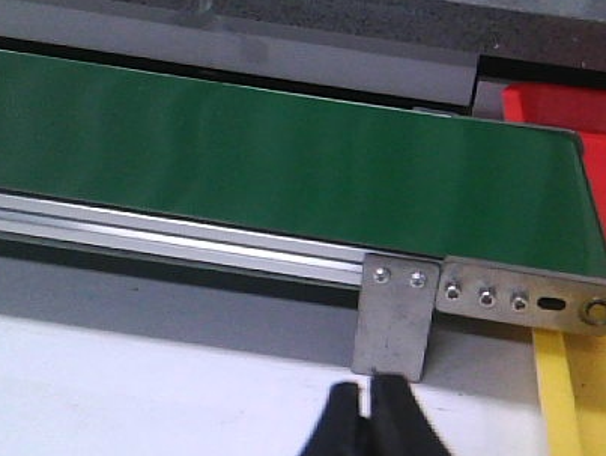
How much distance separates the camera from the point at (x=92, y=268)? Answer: Approximately 40.9 cm
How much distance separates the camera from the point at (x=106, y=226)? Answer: Approximately 33.3 cm
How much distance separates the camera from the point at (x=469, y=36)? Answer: Approximately 57.1 cm
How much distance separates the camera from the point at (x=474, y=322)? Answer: Approximately 38.2 cm
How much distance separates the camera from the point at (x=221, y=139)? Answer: Approximately 39.2 cm
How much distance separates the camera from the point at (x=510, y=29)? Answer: Approximately 56.1 cm
